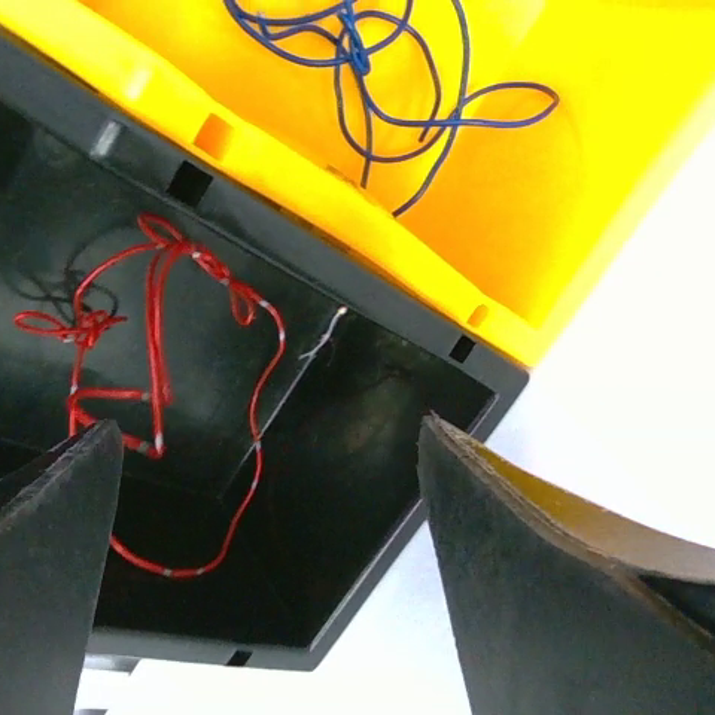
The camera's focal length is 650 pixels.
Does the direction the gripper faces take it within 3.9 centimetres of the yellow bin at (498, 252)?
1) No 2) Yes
1)
